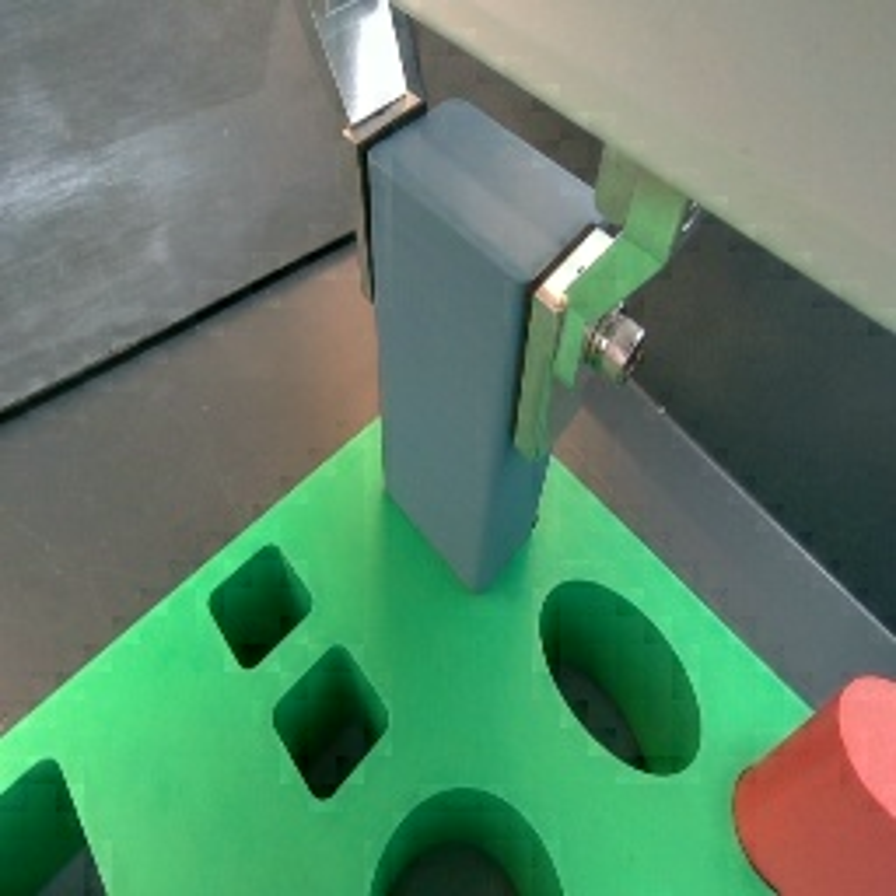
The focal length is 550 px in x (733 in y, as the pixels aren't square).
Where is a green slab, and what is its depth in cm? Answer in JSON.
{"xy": [180, 750], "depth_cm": 15.7}
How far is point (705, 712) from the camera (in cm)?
16.8
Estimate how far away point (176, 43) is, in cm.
31.4
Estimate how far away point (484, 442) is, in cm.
14.0
